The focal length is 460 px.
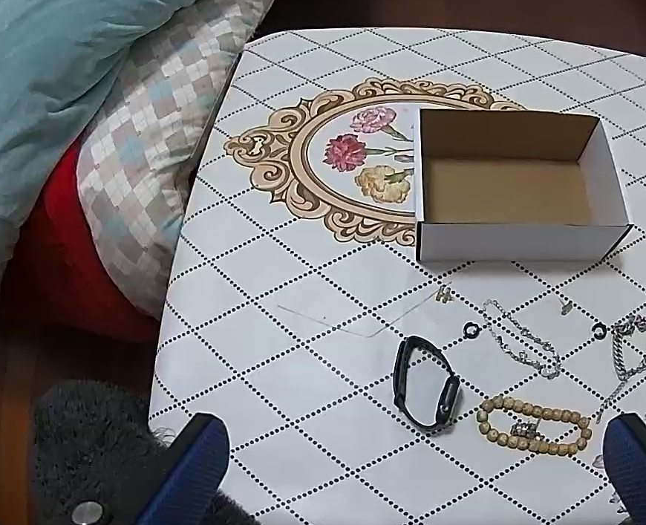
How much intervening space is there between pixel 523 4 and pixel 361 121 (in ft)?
3.707

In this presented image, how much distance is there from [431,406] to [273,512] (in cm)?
15.7

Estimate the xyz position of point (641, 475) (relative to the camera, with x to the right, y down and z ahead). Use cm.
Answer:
(6.7, 4.7, 7.3)

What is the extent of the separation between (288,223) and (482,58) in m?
0.311

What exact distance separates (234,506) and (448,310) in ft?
0.800

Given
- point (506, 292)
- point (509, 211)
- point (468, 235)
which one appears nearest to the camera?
point (468, 235)

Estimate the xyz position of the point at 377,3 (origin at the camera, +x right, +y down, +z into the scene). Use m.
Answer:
(0.134, -0.810, 1.255)

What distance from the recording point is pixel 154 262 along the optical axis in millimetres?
492

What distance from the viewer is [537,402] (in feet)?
1.074

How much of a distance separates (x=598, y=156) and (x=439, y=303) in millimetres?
206

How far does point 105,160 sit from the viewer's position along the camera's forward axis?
46.2cm

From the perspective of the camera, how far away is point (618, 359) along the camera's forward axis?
325 mm

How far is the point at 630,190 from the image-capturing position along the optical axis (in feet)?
1.275

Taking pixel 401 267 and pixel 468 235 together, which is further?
pixel 401 267

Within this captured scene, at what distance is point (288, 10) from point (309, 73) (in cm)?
97.1

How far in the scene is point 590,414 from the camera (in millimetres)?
313

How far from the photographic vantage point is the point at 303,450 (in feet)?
1.137

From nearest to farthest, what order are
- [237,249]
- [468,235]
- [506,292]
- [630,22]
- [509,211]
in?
[468,235], [506,292], [509,211], [237,249], [630,22]

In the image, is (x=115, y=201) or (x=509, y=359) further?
(x=115, y=201)

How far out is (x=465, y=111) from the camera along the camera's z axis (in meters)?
0.375

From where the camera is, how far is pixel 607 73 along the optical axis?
1.510 feet

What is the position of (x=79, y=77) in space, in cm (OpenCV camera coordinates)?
(-28.5, -20.5, 43.3)

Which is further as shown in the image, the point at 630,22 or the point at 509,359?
the point at 630,22
